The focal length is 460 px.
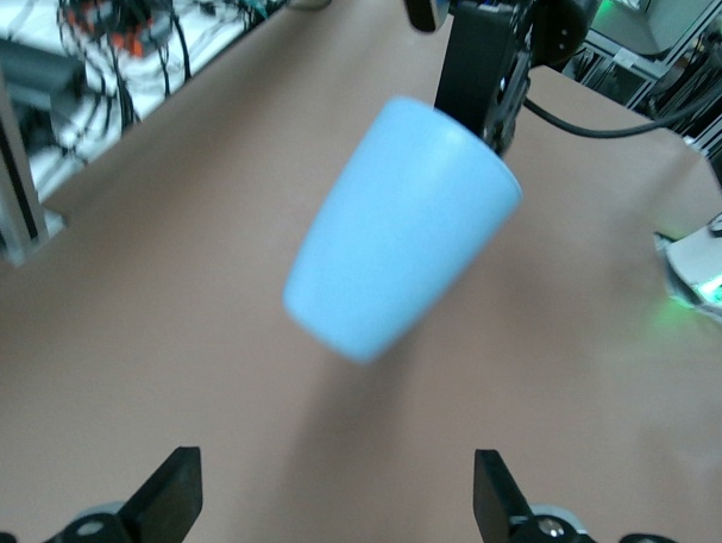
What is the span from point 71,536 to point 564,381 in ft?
2.054

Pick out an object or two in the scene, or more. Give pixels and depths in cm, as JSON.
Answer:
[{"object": "cup", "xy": [395, 230], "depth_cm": 21.3}]

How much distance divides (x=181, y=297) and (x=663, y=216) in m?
1.003

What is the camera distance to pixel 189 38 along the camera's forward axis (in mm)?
820

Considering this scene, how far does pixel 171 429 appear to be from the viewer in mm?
428

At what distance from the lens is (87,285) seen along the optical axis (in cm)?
48.7

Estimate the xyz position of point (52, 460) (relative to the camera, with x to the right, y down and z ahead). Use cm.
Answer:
(-25.9, 15.8, 38.4)

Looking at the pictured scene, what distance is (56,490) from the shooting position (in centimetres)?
37.3

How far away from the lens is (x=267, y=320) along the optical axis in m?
0.530

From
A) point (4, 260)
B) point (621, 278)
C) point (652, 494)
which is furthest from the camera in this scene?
point (621, 278)

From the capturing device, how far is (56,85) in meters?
0.587

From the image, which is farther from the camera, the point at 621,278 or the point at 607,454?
the point at 621,278

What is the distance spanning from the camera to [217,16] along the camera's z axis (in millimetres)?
897

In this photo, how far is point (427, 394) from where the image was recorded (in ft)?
1.765

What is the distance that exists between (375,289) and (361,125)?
667 millimetres

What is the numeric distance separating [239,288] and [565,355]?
45.7 centimetres

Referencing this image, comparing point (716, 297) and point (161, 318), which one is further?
point (716, 297)

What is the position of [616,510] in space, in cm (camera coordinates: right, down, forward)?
(29.9, 27.9, 52.2)
